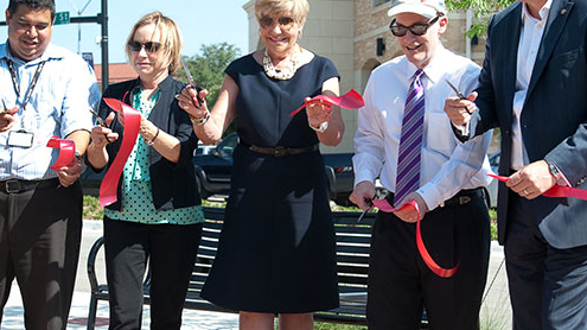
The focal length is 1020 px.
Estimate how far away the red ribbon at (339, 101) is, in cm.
449.6
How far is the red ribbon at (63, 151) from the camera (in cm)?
512.9
